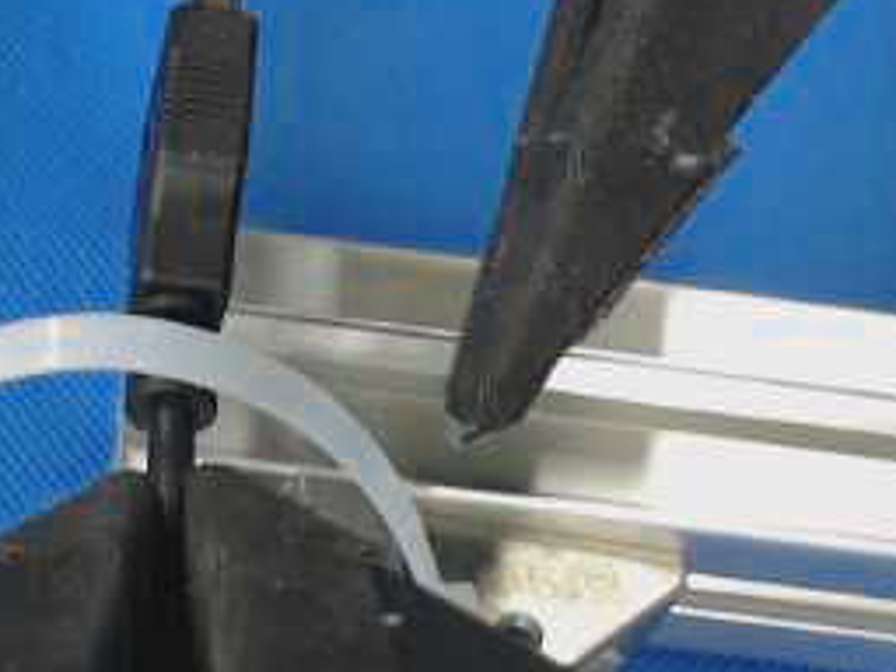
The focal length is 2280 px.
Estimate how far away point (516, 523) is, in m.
0.216
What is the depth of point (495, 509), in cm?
21.5
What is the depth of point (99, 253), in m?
0.257
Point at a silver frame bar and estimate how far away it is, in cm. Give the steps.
Location: (880, 491)
Edges: (752, 657), (799, 304)
Size in pixels = sqrt((799 - 752)^2 + (657 - 304)^2) = 356 px
Real size: about 3.7 cm
Depth = focal length * real size / size in pixels = 2280 * 3.7 / 356 = 23.7 cm
